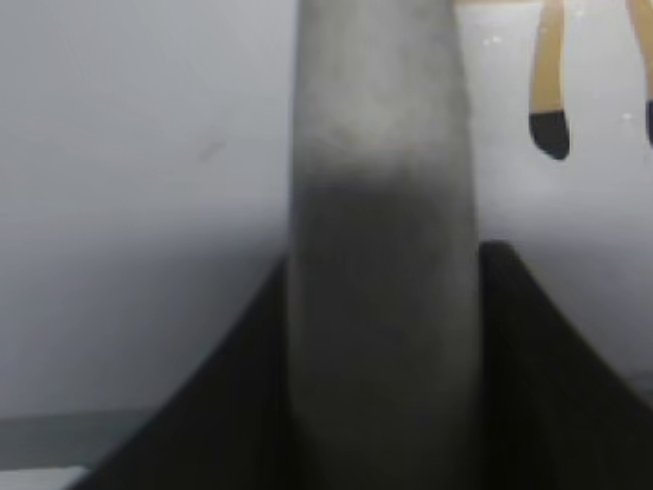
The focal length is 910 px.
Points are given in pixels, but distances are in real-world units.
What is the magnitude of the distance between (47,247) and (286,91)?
0.045 m

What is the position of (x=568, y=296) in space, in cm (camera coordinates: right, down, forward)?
(3.4, 0.7, 12.9)

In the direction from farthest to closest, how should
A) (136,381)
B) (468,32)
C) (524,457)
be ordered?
(136,381)
(468,32)
(524,457)

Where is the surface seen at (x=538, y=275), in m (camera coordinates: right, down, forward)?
(0.030, 0.004, 0.129)

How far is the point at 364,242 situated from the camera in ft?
0.291

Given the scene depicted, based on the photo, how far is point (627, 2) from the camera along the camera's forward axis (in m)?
0.120

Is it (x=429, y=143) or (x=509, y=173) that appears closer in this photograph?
(x=429, y=143)

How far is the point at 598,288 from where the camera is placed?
0.127 m

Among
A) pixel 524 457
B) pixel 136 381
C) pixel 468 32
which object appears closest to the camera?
pixel 524 457

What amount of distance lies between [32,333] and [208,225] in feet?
0.110

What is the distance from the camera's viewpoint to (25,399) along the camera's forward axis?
151 millimetres

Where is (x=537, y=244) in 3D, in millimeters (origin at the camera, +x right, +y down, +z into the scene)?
(30, 0, 128)

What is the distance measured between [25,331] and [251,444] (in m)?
0.081

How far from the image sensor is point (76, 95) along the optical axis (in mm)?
141

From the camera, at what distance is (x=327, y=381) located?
8.8 centimetres

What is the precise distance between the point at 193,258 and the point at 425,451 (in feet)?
0.214

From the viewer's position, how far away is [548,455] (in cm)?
7.5

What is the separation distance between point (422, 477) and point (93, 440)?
7.9 centimetres

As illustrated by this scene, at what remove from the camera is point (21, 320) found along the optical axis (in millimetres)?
150

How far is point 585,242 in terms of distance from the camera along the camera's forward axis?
0.127 metres

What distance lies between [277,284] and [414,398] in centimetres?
2.8

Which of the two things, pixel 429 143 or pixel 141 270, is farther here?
pixel 141 270

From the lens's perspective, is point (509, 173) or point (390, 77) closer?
point (390, 77)
